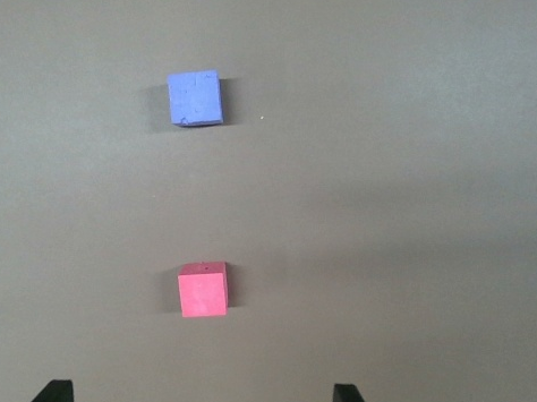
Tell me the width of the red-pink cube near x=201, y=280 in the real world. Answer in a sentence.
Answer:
The span of the red-pink cube near x=201, y=280 from edge to edge is 6.3 centimetres.
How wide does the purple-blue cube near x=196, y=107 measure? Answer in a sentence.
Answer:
The breadth of the purple-blue cube near x=196, y=107 is about 6.1 centimetres.
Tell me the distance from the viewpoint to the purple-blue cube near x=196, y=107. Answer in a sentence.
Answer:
The purple-blue cube near x=196, y=107 appears at a camera distance of 53.8 centimetres.
